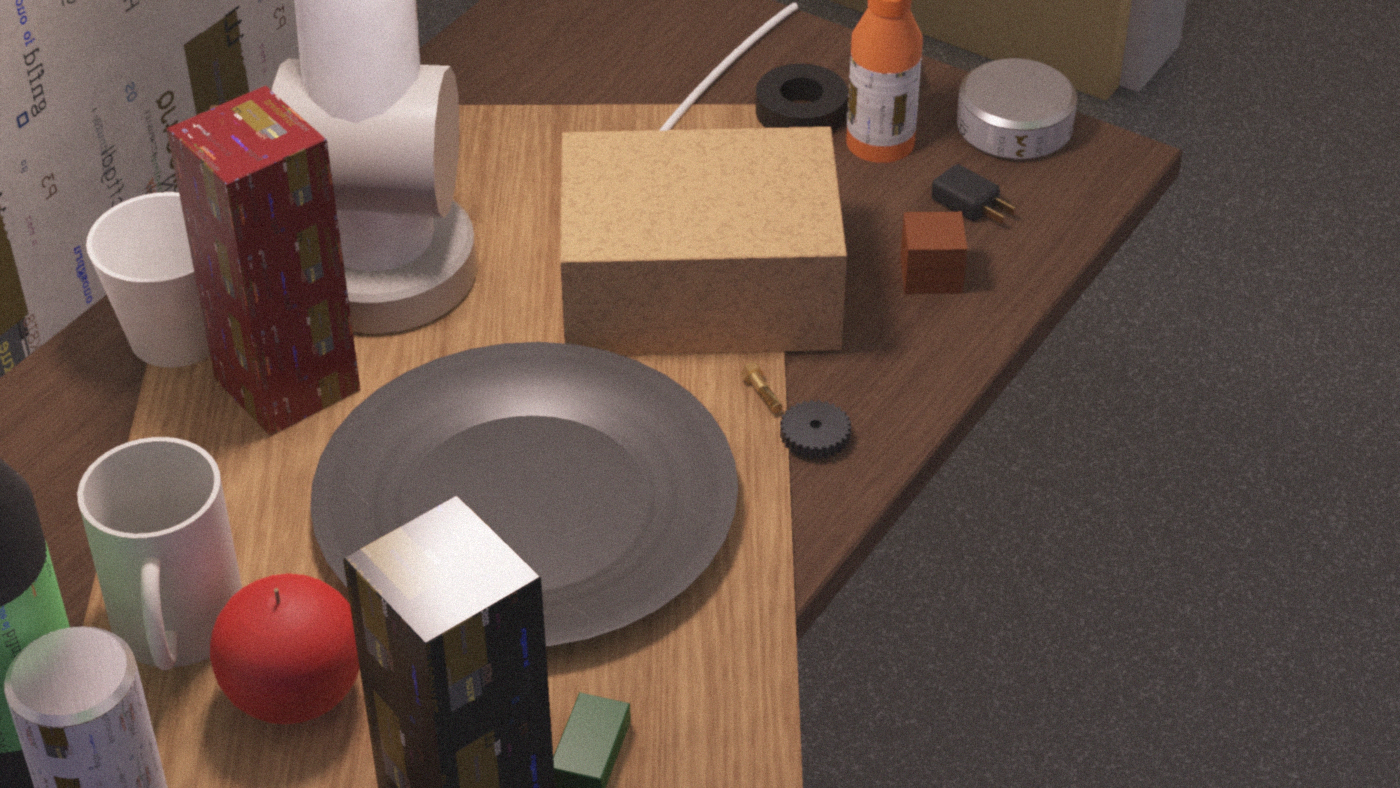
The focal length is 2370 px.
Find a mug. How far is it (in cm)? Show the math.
Position in the image: (164, 568)
Endpoints: (137, 440), (192, 663)
Size in the image = √((192 - 137)² + (663 - 440)²) = 230 px
Real size ≈ 13.3 cm
Depth = focal length × real size / size in the image = 2370 × 13.3 / 230 = 137.0 cm
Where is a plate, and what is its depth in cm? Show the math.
Position in the image: (541, 473)
Endpoints: (338, 427), (723, 541)
Size in the image = √((723 - 338)² + (541 - 427)²) = 402 px
Real size ≈ 25.9 cm
Depth = focal length × real size / size in the image = 2370 × 25.9 / 402 = 152.7 cm
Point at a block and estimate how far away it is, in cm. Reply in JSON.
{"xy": [591, 742], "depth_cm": 130.6}
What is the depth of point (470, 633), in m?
1.14
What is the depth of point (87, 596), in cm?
141.1
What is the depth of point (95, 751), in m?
1.21
